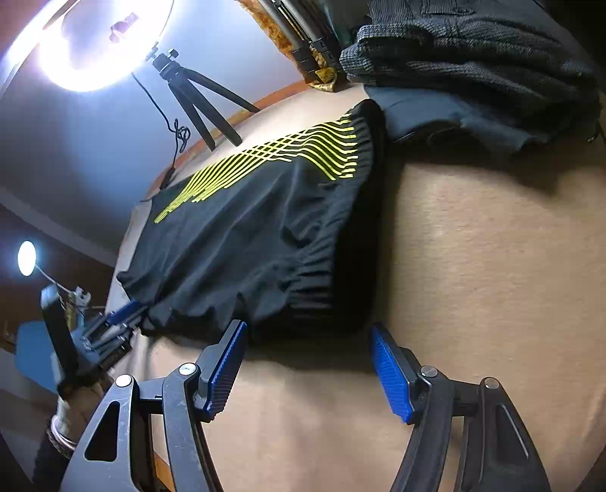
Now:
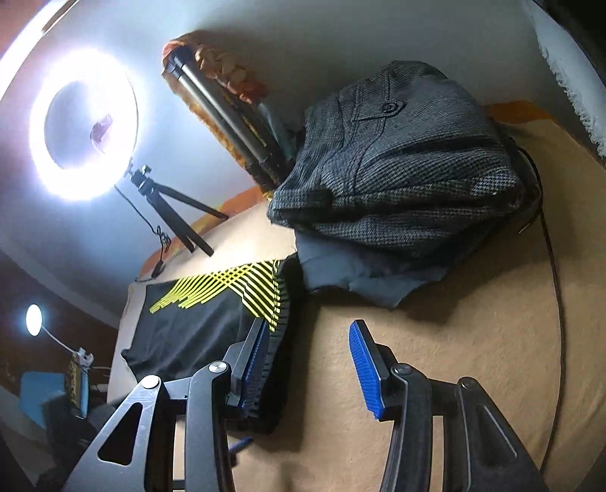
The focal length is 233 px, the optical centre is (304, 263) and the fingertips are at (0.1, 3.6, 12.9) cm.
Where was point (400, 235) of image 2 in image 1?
[509, 82]
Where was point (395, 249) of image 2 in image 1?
[504, 96]
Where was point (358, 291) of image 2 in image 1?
[473, 127]
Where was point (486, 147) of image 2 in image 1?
out of view
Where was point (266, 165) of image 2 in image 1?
[321, 44]
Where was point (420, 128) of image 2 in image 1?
out of view
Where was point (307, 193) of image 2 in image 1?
[406, 26]
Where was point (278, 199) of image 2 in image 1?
[367, 30]
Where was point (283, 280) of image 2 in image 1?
[363, 119]
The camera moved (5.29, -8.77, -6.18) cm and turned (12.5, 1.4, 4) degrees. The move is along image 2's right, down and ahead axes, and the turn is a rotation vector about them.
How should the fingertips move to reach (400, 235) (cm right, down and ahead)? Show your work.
Match in image 1: (509, 82)
Lens distortion: too large to triangulate
Depth ≈ 15.6 cm
Right of the camera ≈ 6.8 cm
Down from the camera ≈ -2.0 cm
Offset = (right, down, depth) − fingertips = (6.8, -2.0, 15.6) − (0.1, 3.6, 12.9) = (6.7, -5.6, 2.7) cm
Would the fingertips close on that exact spot? no
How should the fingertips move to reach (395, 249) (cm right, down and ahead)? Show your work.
Match in image 1: (504, 96)
Lens distortion: too large to triangulate
Depth ≈ 16.5 cm
Right of the camera ≈ 6.8 cm
Down from the camera ≈ -1.0 cm
Offset = (right, down, depth) − fingertips = (6.8, -1.0, 16.5) − (0.1, 3.6, 12.9) = (6.7, -4.6, 3.6) cm
Would the fingertips close on that exact spot? no
